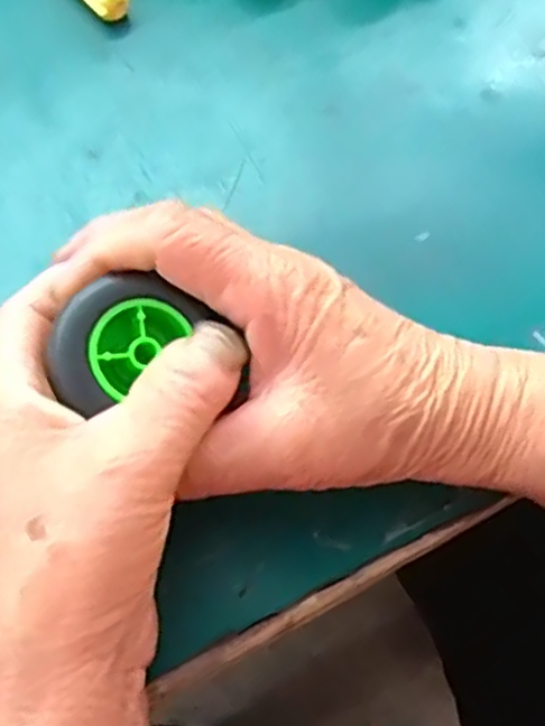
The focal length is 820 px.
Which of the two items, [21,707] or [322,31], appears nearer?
[21,707]

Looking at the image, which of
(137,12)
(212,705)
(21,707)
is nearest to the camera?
(21,707)

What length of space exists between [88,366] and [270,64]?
0.632 feet

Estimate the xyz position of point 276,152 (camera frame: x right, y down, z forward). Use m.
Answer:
(0.002, -0.085, 0.337)

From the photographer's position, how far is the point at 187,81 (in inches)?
14.03

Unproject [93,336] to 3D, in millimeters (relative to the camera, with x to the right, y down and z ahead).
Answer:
(-49, -7, 224)

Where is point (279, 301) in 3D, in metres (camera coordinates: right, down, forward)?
(0.002, -0.016, 0.224)

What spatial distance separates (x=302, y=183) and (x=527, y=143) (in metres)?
0.09

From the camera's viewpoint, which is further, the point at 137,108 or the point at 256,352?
the point at 137,108

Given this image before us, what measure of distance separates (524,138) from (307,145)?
0.285 ft

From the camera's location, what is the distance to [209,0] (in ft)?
1.25

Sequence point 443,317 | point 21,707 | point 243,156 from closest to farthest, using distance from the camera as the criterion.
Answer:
point 21,707 < point 443,317 < point 243,156

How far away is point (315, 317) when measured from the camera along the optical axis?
224 mm

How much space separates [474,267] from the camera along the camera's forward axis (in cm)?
31.0

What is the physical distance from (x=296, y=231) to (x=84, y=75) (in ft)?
0.39

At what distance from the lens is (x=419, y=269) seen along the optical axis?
0.31 m

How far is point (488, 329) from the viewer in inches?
11.71

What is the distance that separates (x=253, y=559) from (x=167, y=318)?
0.275 feet

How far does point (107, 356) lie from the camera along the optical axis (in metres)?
0.22

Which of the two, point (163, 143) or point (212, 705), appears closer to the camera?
point (163, 143)

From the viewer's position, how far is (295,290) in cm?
22.4

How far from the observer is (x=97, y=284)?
0.23 meters

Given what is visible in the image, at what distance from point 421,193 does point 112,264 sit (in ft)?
0.47
